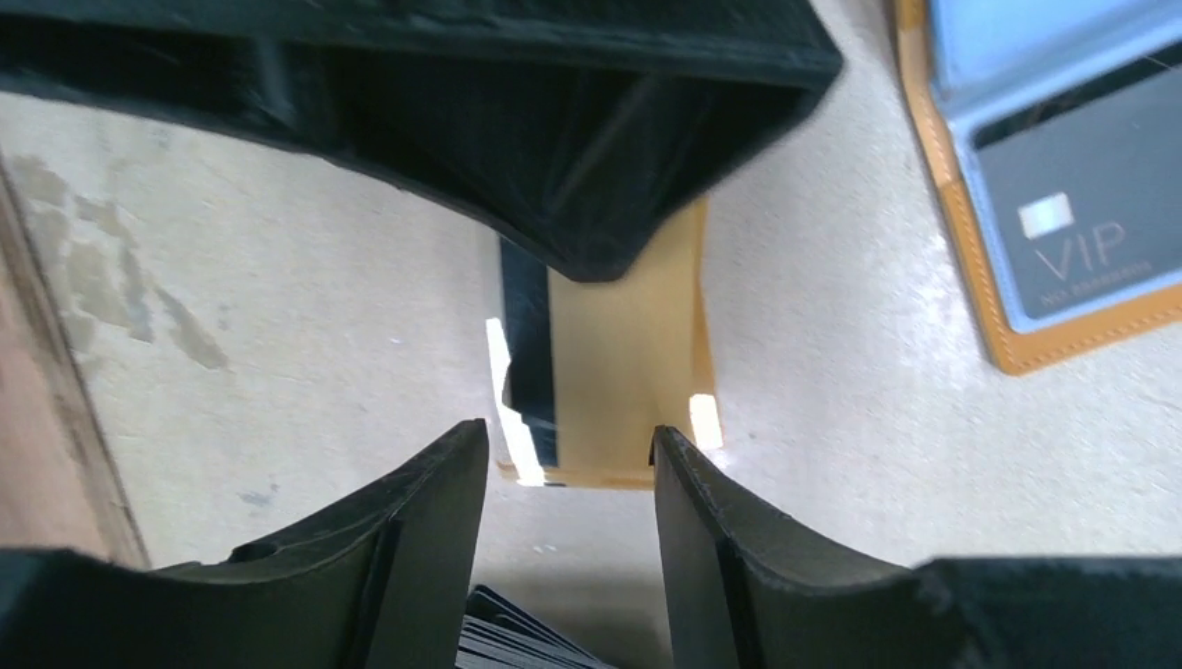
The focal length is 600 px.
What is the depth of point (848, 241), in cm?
16.6
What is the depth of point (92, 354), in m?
0.215
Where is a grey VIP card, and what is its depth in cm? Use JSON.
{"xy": [1080, 167], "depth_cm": 14.5}
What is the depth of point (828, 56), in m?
0.071
